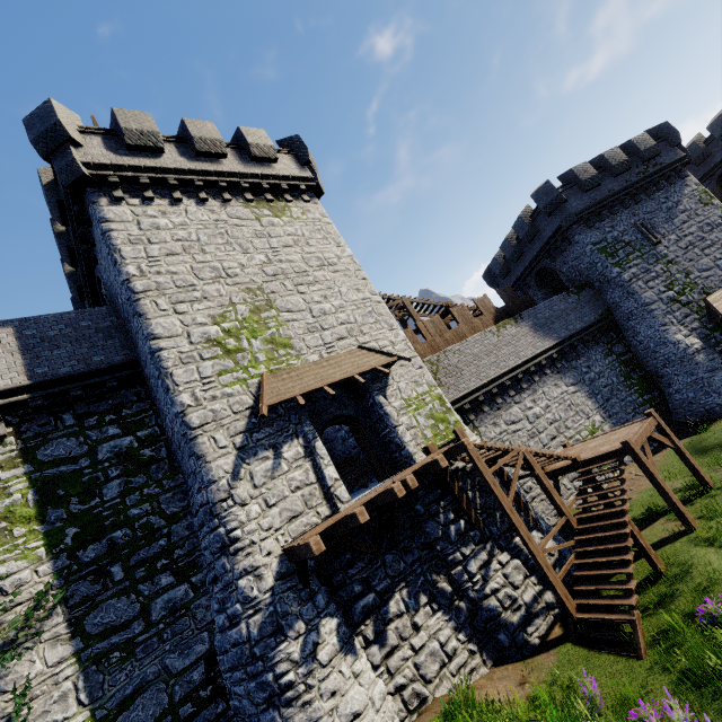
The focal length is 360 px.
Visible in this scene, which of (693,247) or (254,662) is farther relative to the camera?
(693,247)

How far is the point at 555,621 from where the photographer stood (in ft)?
36.7

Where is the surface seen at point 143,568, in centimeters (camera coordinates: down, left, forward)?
(607, 636, 1058)

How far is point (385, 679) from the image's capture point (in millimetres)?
9312

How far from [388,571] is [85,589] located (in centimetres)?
844

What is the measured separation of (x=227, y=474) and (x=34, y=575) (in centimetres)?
554

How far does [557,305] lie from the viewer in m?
22.5

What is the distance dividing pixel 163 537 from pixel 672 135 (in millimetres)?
36876

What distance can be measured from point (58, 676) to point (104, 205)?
13.8 metres

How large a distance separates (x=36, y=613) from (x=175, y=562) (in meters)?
3.19

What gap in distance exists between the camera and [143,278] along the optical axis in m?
11.9

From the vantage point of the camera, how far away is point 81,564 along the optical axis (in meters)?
10.0

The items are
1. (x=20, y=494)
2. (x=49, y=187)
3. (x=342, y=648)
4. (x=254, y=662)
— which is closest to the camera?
(x=254, y=662)

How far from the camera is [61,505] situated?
10469mm

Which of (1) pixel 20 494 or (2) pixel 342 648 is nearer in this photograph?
(2) pixel 342 648

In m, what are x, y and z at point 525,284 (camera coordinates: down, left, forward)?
(-6.33, -13.64, 30.00)

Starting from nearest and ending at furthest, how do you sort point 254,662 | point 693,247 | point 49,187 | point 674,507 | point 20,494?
point 254,662 → point 20,494 → point 674,507 → point 49,187 → point 693,247

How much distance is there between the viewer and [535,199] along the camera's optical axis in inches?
936

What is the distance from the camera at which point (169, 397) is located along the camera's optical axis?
10625 mm

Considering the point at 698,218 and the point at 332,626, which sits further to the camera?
the point at 698,218

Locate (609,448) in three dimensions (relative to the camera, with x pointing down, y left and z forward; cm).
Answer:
(327, -931, 1351)

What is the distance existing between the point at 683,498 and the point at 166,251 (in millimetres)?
21028

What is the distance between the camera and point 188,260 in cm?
1310
